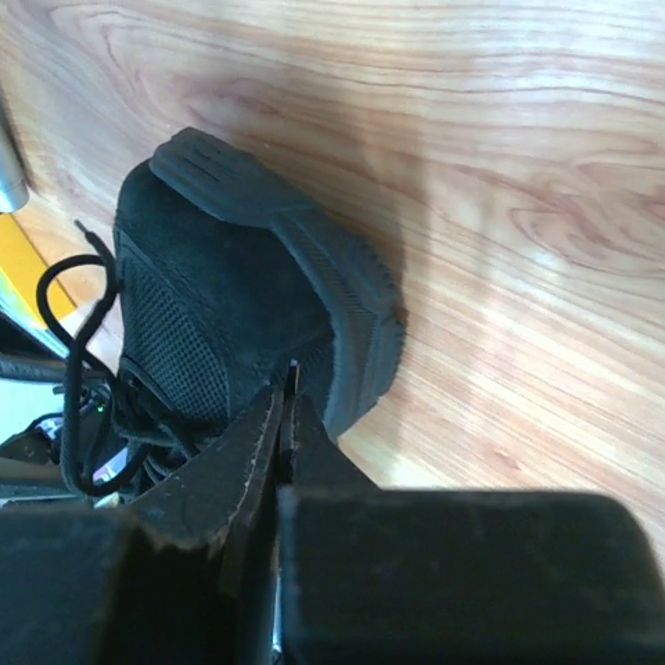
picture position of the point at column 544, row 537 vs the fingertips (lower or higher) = lower
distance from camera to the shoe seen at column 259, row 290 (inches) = 5.9
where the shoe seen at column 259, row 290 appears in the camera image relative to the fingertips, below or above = above
